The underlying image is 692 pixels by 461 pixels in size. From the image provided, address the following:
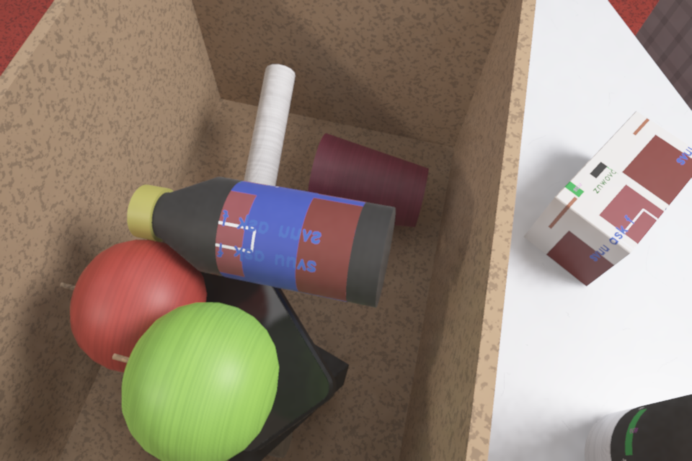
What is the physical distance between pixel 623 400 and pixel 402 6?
1.157 ft

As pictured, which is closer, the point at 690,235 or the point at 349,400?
the point at 349,400

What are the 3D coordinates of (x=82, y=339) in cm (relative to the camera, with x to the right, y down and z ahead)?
(-13.2, 5.5, 25.4)

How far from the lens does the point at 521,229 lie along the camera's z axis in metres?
0.473

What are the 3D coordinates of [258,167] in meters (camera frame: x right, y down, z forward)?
(-0.068, -0.049, 0.396)

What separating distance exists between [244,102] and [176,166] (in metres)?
0.108

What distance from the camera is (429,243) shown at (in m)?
0.461

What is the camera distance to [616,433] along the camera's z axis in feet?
1.157

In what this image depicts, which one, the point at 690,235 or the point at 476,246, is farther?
the point at 690,235

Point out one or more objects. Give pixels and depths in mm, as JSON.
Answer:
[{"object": "bottle", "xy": [272, 235], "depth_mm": 246}]

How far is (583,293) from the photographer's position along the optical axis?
446mm

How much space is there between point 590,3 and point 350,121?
0.344 meters

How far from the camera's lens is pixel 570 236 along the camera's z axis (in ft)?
1.378

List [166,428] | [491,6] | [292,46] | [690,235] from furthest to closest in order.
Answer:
1. [690,235]
2. [292,46]
3. [491,6]
4. [166,428]

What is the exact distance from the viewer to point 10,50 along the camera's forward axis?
5.095ft

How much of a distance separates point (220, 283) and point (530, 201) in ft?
1.029

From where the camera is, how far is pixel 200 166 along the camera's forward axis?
1.611ft

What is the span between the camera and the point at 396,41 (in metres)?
0.407
